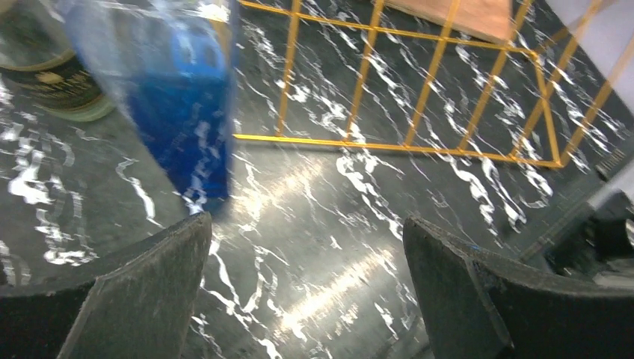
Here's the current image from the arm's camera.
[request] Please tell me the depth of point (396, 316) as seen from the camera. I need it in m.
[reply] about 0.386 m
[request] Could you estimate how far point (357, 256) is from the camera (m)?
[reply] about 0.392 m
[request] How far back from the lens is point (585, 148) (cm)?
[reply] about 52.3 cm
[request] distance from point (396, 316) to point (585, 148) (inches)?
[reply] about 17.0 in
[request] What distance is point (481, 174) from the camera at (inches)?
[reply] about 18.2 in
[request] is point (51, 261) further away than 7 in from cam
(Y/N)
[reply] Y
